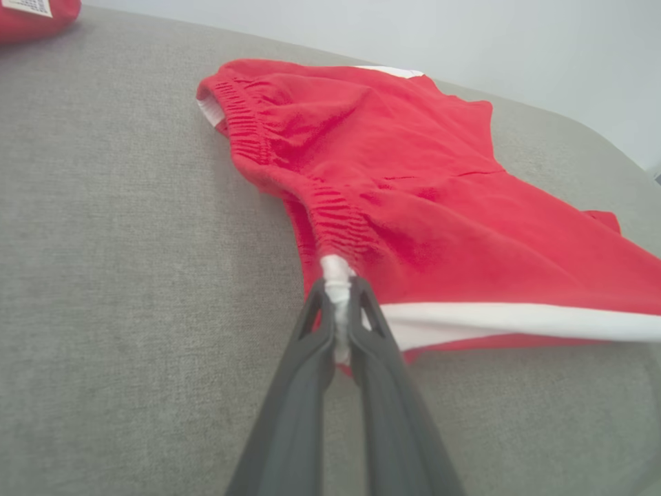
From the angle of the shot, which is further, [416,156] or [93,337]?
[416,156]

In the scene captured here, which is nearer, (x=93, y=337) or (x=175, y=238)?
(x=93, y=337)

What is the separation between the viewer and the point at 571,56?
68.6 cm

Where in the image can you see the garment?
(416, 200)

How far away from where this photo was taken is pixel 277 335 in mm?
161

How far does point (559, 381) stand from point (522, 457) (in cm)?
6.1

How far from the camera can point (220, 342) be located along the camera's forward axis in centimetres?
15.1

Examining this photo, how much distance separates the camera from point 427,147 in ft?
0.907

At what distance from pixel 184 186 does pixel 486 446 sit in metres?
0.218

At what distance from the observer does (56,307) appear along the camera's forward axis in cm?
13.8

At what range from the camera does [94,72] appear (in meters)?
0.235

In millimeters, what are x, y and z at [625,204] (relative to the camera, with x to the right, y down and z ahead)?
(372, -55, 398)

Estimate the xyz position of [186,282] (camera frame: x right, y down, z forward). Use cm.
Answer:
(-6.8, 1.6, 16.1)

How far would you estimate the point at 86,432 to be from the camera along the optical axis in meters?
0.119

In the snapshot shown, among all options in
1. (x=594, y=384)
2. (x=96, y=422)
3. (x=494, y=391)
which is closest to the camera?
(x=96, y=422)

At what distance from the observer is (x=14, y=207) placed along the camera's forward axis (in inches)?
6.18

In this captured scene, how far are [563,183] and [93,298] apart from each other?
446mm

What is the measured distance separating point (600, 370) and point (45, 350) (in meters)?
0.321
